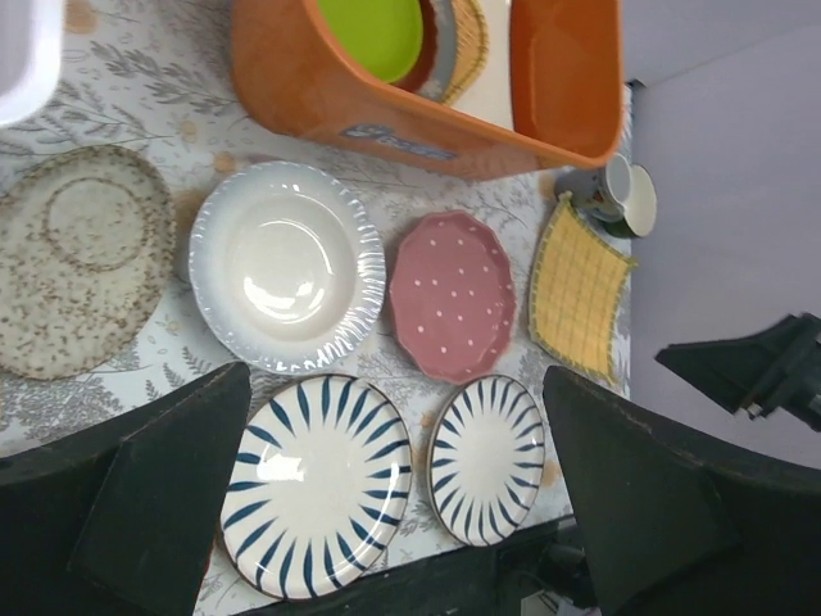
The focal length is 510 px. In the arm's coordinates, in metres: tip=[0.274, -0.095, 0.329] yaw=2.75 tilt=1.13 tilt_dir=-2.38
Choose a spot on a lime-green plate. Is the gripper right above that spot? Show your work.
Lime-green plate: pixel (377, 31)
Going straight down, the gripper lands at: (138, 365)
Offset right in the image ≈ 0.158 m
Offset up in the image ≈ 0.297 m
Image right, in the arm's axes = (cos(yaw), sin(yaw)) = (cos(2.75), sin(2.75)) = (-0.924, 0.382)
Image up, in the arm's axes = (-sin(yaw), cos(yaw)) = (-0.382, -0.924)
Move = offset right × image right + offset up × image up = 0.158 × (-0.924, 0.382) + 0.297 × (-0.382, -0.924) = (-0.259, -0.214) m
Goal = tip + move = (0.274, -0.095) + (-0.259, -0.214) = (0.015, -0.309) m
Length of the move = √((-0.259)² + (-0.214)²) = 0.336 m
Lined up (within 0.02 m)? 0.336 ≥ 0.02, so no
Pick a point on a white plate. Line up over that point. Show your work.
White plate: pixel (286, 259)
Going straight down, the gripper lands at: (138, 365)
Offset right in the image ≈ 0.113 m
Offset up in the image ≈ 0.094 m
Image right, in the arm's axes = (cos(yaw), sin(yaw)) = (cos(2.75), sin(2.75)) = (-0.924, 0.382)
Image up, in the arm's axes = (-sin(yaw), cos(yaw)) = (-0.382, -0.924)
Move = offset right × image right + offset up × image up = 0.113 × (-0.924, 0.382) + 0.094 × (-0.382, -0.924) = (-0.140, -0.044) m
Goal = tip + move = (0.274, -0.095) + (-0.140, -0.044) = (0.134, -0.139) m
Length of the move = √((-0.140)² + (-0.044)²) = 0.147 m
Lined up to begin with (within 0.02 m)? 0.147 ≥ 0.02, so no
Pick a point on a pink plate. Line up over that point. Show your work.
Pink plate: pixel (452, 285)
Going straight down, the gripper lands at: (138, 365)
Offset right in the image ≈ 0.320 m
Offset up in the image ≈ 0.092 m
Image right, in the arm's axes = (cos(yaw), sin(yaw)) = (cos(2.75), sin(2.75)) = (-0.924, 0.382)
Image up, in the arm's axes = (-sin(yaw), cos(yaw)) = (-0.382, -0.924)
Move = offset right × image right + offset up × image up = 0.320 × (-0.924, 0.382) + 0.092 × (-0.382, -0.924) = (-0.331, 0.037) m
Goal = tip + move = (0.274, -0.095) + (-0.331, 0.037) = (-0.057, -0.058) m
Length of the move = √((-0.331)² + 0.037²) = 0.333 m
Lined up to begin with (within 0.02 m)? 0.333 ≥ 0.02, so no
